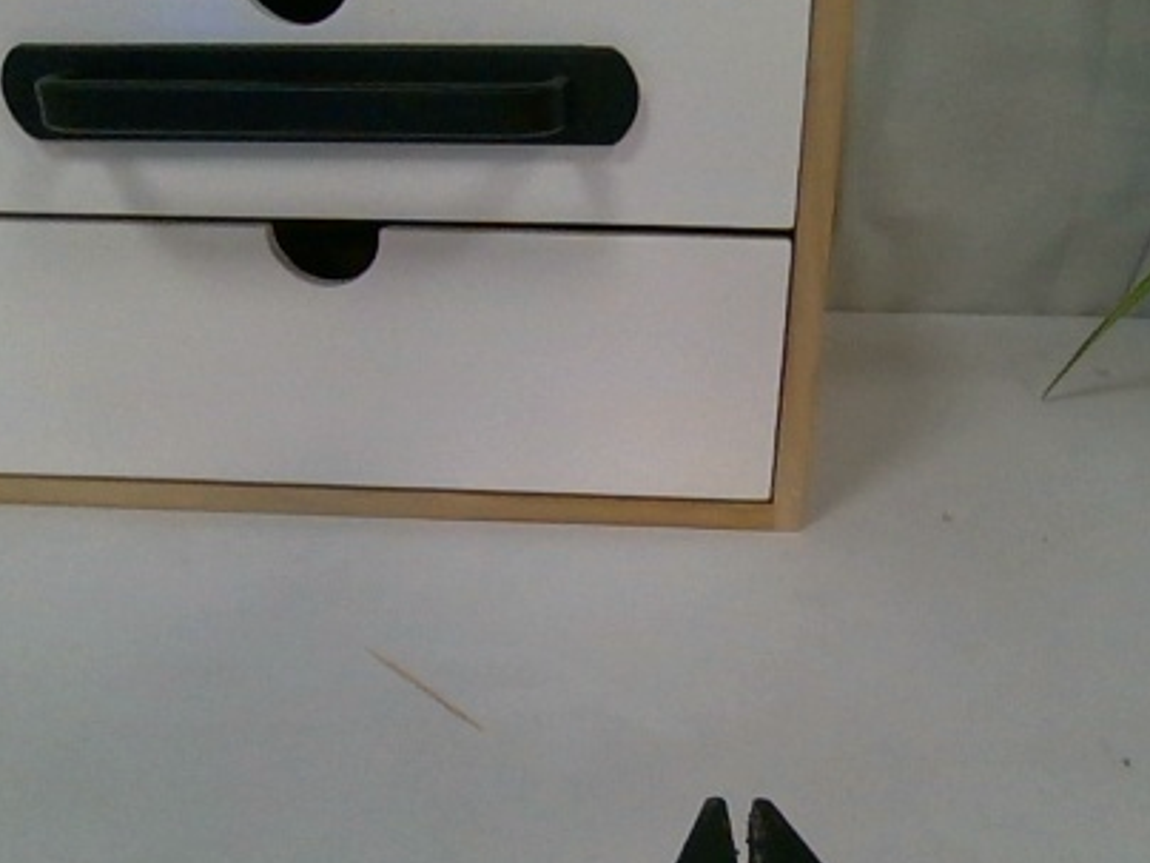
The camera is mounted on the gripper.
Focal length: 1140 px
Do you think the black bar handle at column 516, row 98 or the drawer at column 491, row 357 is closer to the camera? I'd say the black bar handle.
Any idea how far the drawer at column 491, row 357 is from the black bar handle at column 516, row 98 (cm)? Estimated: 9.7 cm.
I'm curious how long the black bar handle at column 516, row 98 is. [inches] Looks like 8.0 in.
